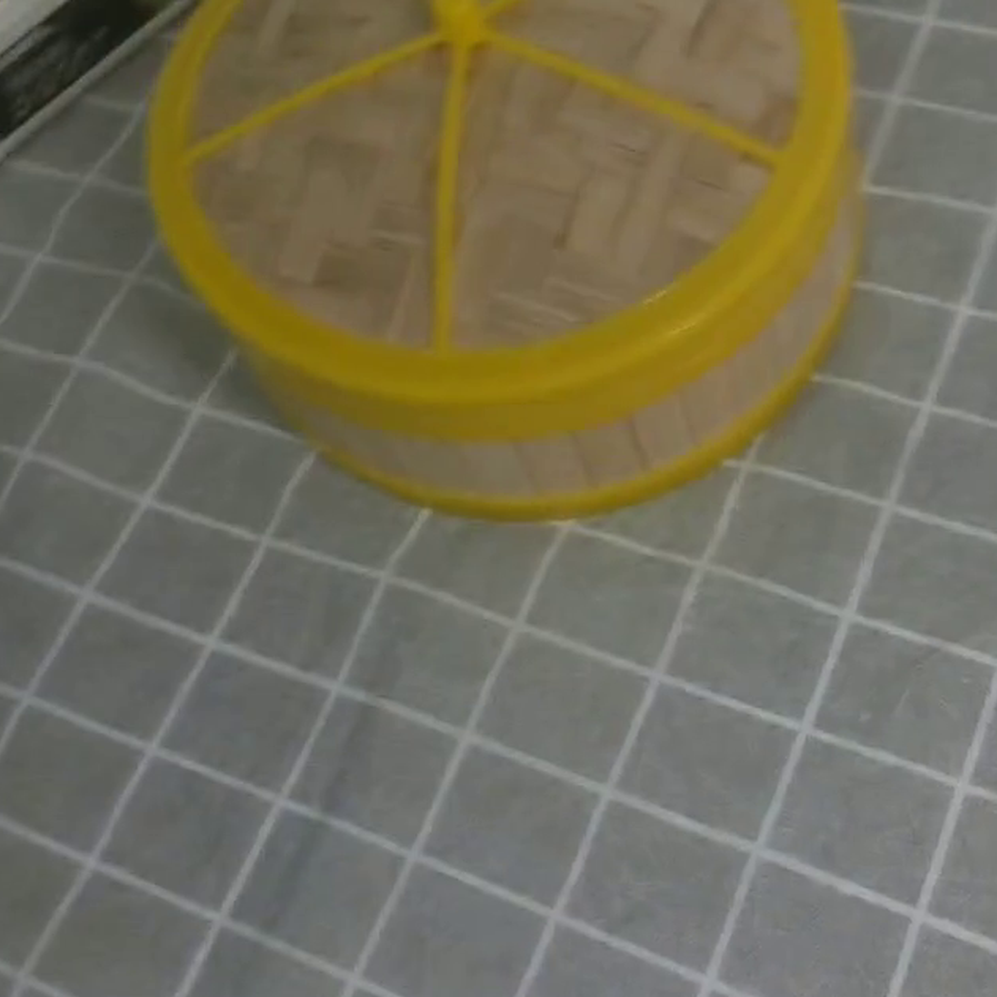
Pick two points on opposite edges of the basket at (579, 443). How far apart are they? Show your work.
Physical size ≈ 21.8 cm
Edges: (176, 260), (857, 260)
Size in pixels = 857 - 176 = 681 px
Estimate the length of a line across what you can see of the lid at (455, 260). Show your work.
Physical size ≈ 21.8 cm
Edges: (176, 260), (857, 260)
Size in pixels = 857 - 176 = 681 px
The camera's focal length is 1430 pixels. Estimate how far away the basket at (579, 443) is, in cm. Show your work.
Depth = focal length × physical size / size in pixels = 1430 × 21.8 / 681 = 45.8 cm
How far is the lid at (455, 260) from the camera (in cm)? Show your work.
Depth = focal length × physical size / size in pixels = 1430 × 21.8 / 681 = 45.8 cm
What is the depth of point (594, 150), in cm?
43.9
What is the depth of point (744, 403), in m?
0.457
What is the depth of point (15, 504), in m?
0.532
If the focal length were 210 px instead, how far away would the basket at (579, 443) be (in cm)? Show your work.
Depth = focal length × physical size / size in pixels = 210 × 21.8 / 681 = 6.7 cm
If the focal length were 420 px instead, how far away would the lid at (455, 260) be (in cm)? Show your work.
Depth = focal length × physical size / size in pixels = 420 × 21.8 / 681 = 13.4 cm
